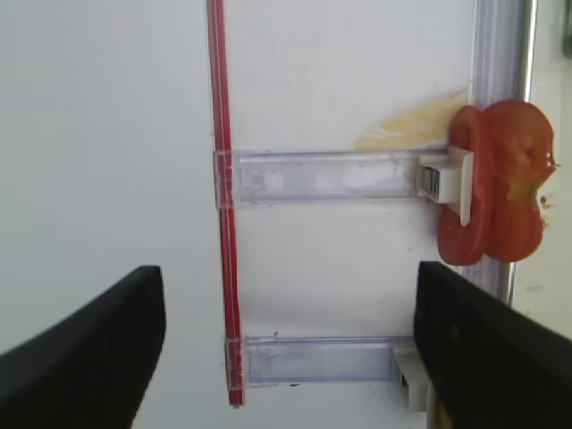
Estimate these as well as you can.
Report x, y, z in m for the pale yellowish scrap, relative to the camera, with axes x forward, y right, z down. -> (0.286, 0.078, -0.038)
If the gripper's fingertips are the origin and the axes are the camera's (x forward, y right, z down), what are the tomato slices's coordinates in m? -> (0.132, 0.119, -0.021)
